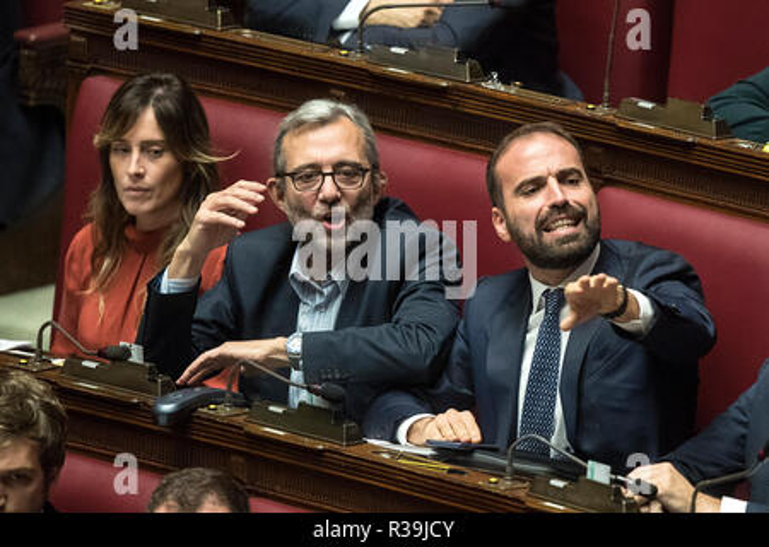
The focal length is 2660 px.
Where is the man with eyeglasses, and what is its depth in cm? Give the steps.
Location: (306, 277)
Edge pixels: (170, 373), (405, 205)
Size in the image = √((405 - 170)² + (373 - 205)²) = 289 px
True size ≈ 45.3 cm
Distance = focal length · true size / size in the image = 2660 · 45.3 / 289 = 416.9 cm
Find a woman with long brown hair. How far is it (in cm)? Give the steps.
Location: (137, 207)
Edge pixels: (89, 347), (178, 77)
Size in the image = √((178 - 89)² + (347 - 77)²) = 284 px
True size ≈ 47.6 cm
Distance = focal length · true size / size in the image = 2660 · 47.6 / 284 = 445.8 cm
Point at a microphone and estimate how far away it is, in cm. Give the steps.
Location: (585, 465)
Edge pixels: (510, 445), (655, 489)
Size in the image = √((655 - 510)² + (489 - 445)²) = 152 px
True size ≈ 20.0 cm
Distance = focal length · true size / size in the image = 2660 · 20.0 / 152 = 350.0 cm
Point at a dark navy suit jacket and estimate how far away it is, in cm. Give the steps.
Location: (593, 363)
Edge pixels: (375, 400), (713, 342)
Size in the image = √((713 - 375)² + (400 - 342)²) = 343 px
True size ≈ 50.7 cm
Distance = focal length · true size / size in the image = 2660 · 50.7 / 343 = 393.2 cm
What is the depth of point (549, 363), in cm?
399.1
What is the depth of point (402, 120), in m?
4.462
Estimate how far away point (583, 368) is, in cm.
393.5
